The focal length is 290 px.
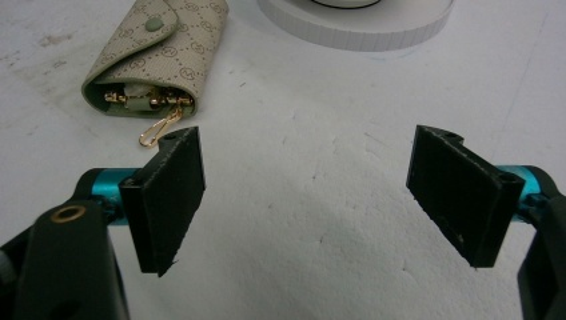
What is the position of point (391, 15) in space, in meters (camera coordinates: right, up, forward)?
(0.081, 0.108, 0.215)

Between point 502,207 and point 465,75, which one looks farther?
point 465,75

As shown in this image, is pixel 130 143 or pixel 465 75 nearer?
pixel 130 143

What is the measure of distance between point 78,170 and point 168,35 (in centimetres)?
8.7

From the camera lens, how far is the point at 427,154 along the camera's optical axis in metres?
0.10

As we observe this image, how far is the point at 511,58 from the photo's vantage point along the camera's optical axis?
0.695 feet

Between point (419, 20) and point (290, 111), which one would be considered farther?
point (419, 20)

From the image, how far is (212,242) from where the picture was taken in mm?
129

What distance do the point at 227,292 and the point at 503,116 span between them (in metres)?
0.19

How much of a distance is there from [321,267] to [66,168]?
0.446 ft

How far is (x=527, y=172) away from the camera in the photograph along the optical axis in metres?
0.08

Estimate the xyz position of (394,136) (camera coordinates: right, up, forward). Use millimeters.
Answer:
(64, 13, 167)

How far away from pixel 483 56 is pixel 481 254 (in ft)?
0.63

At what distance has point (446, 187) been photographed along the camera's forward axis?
0.294ft

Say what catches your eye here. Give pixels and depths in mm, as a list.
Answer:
- gold clasp [159, 127]: 163 mm

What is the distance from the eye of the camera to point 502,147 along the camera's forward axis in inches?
6.48

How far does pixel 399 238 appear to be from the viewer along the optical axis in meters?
0.13

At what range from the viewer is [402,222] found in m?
0.14
